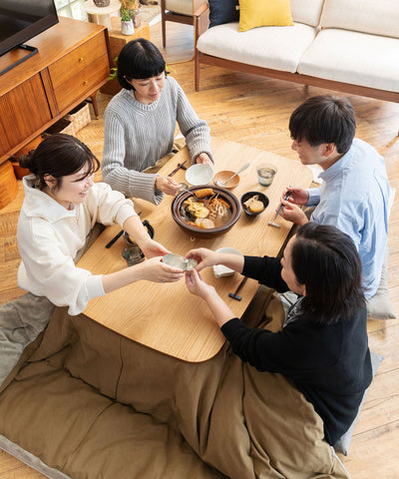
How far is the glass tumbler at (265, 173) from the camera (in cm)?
193.6
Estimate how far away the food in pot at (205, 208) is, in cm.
174.9
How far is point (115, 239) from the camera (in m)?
1.695
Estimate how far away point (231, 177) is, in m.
1.951
